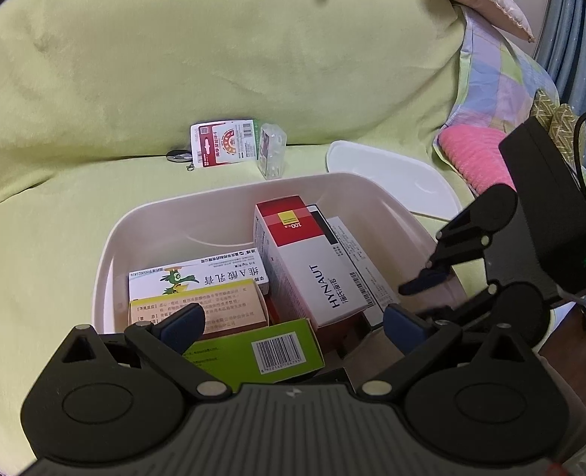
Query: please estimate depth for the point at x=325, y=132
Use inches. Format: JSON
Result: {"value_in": 22.7}
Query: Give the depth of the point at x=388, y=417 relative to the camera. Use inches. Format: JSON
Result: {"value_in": 1.9}
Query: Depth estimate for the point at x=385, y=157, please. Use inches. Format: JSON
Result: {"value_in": 23.3}
